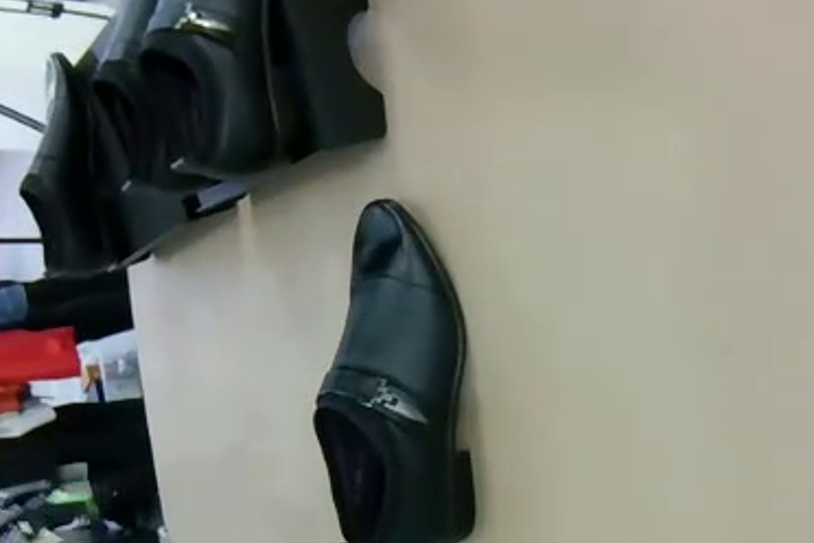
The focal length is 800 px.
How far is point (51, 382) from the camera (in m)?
1.957
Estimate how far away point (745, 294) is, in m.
0.427
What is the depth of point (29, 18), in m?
2.638
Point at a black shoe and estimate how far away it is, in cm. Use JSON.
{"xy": [390, 395], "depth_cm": 55.2}
